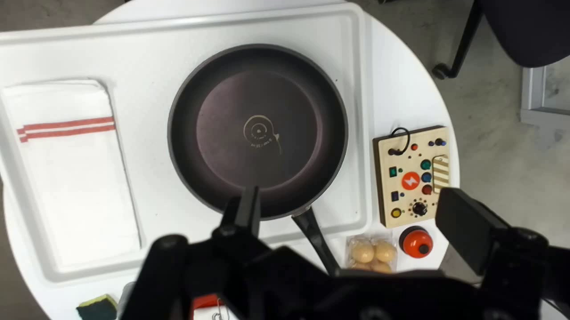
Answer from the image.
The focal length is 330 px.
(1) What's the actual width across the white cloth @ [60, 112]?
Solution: It's about 162 millimetres across.
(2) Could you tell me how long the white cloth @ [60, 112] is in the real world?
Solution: It's 338 millimetres long.
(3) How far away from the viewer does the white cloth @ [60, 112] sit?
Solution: About 551 millimetres.
